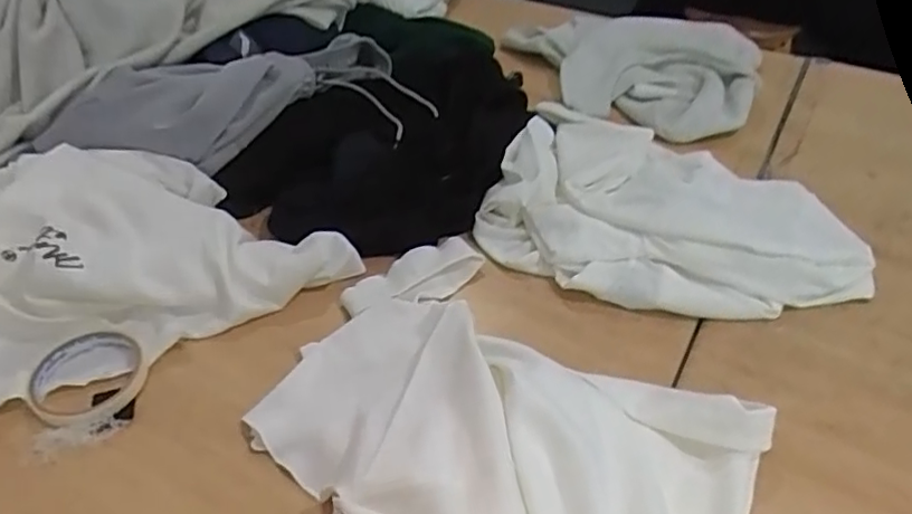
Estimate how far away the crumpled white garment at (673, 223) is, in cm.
70.5
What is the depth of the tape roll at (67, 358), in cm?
52.6
